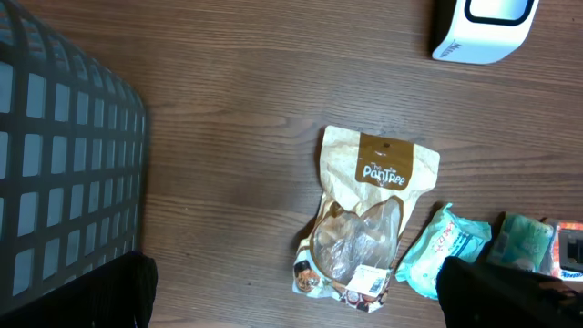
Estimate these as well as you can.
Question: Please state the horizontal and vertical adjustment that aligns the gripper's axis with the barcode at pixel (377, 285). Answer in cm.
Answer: You'd move 10.8cm to the right and 22.9cm down.

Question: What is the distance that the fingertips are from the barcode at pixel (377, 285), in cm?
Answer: 32.0cm.

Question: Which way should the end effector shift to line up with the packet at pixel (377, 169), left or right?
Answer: Hmm, right.

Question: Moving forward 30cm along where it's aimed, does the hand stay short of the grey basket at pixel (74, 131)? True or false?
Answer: false

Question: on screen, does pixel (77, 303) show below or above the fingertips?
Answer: Pixel (77, 303) appears below the fingertips in the photo.

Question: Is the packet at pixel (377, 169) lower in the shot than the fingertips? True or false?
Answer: False.

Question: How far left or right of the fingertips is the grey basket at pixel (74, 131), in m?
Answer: Best guess: 0.161m to the left.

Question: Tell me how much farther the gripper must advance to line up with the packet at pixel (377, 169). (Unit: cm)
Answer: 24.0cm more.

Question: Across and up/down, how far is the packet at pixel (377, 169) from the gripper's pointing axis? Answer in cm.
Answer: The gripper should go 10.0cm to the right and 8.7cm down.

